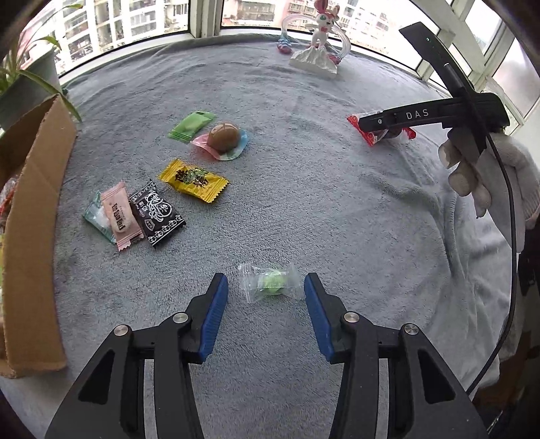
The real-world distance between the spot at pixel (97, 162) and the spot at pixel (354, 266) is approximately 9.7 inches.
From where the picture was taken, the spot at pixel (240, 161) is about 6.5 inches away.
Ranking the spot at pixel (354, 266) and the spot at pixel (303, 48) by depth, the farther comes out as the spot at pixel (303, 48).
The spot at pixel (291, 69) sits 10.4 inches from the camera.
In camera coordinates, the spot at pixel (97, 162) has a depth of 5.6 inches.
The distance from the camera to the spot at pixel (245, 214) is 5.8 inches.
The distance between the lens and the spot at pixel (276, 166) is 6.7 inches.
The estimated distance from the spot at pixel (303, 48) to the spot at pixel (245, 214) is 17.4 inches.
